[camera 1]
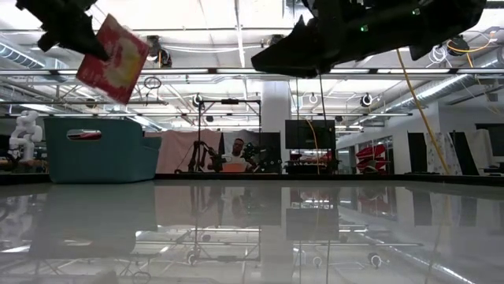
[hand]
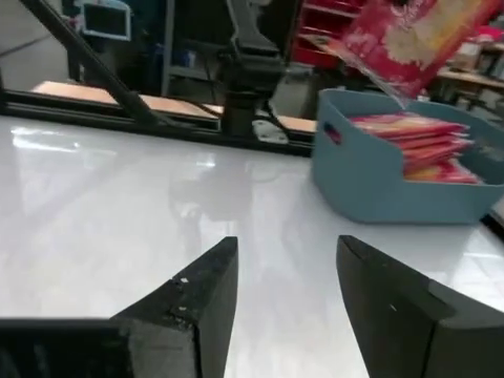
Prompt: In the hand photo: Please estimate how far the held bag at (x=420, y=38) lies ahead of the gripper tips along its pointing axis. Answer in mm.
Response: 268 millimeters ahead.

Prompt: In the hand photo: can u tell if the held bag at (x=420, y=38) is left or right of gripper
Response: right

